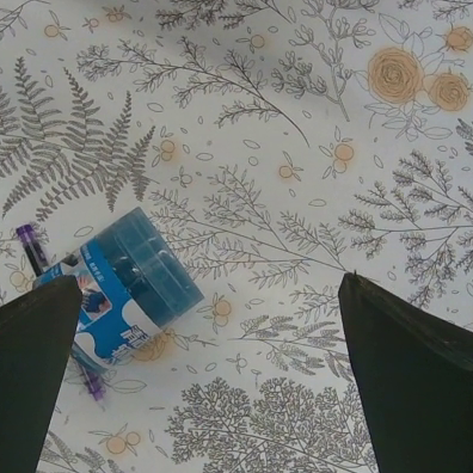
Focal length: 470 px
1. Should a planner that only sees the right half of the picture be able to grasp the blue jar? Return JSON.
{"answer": "no"}
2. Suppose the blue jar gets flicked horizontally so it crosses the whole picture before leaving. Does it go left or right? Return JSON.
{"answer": "right"}
